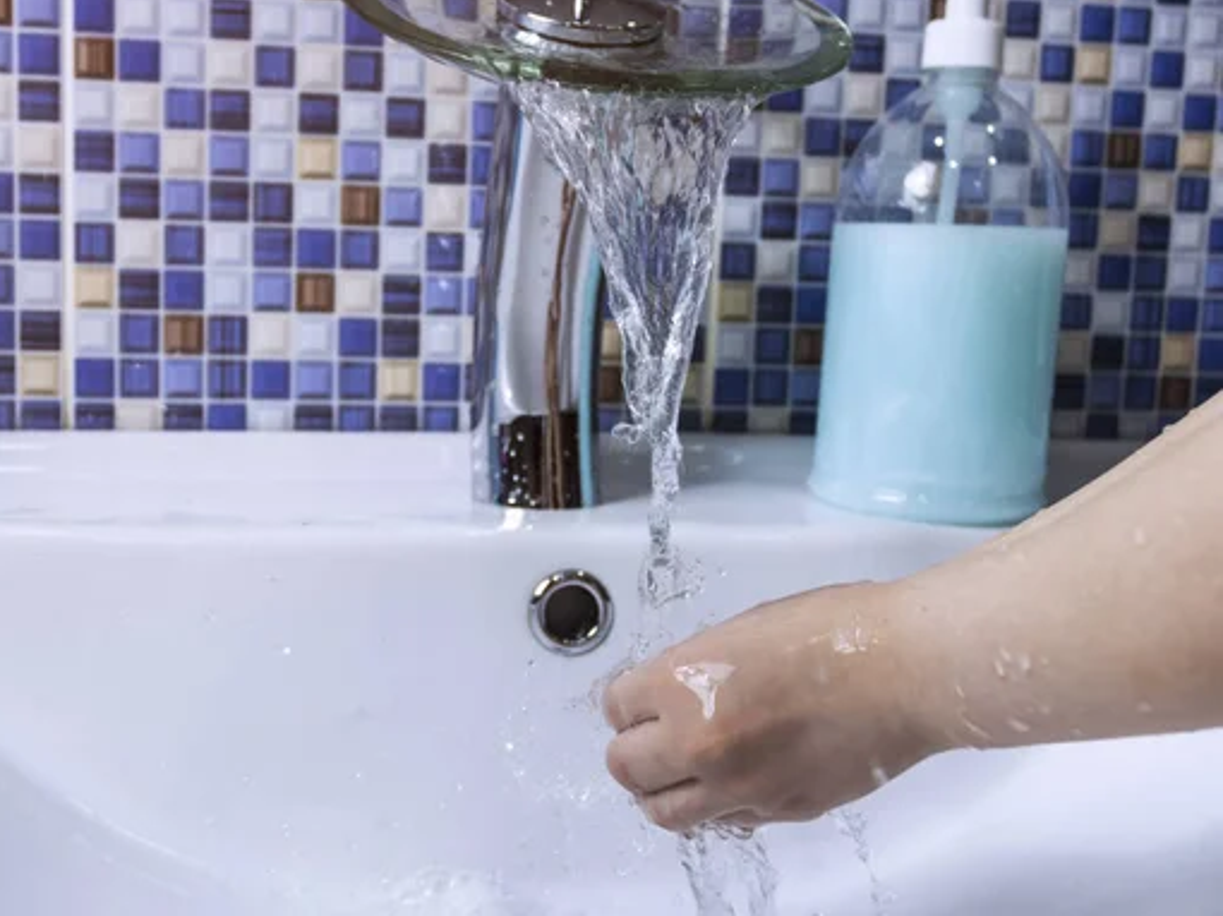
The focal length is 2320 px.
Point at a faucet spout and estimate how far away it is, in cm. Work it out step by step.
Location: (535, 332)
Edge pixels: (507, 97), (535, 504)
Span in the image = sqrt((535 - 507)^2 + (504 - 97)^2) = 408 px
Actual span ≈ 14.8 cm
Distance = focal length * actual span / span in the image = 2320 * 14.8 / 408 = 84.2 cm
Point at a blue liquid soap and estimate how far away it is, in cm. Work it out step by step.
Location: (938, 370)
Edge pixels: (917, 519), (960, 226)
Span in the image = sqrt((960 - 917)^2 + (519 - 226)^2) = 296 px
Actual span ≈ 10.8 cm
Distance = focal length * actual span / span in the image = 2320 * 10.8 / 296 = 84.6 cm
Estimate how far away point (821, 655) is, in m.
0.586
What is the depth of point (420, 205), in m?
0.918
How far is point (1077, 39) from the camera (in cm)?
95.3
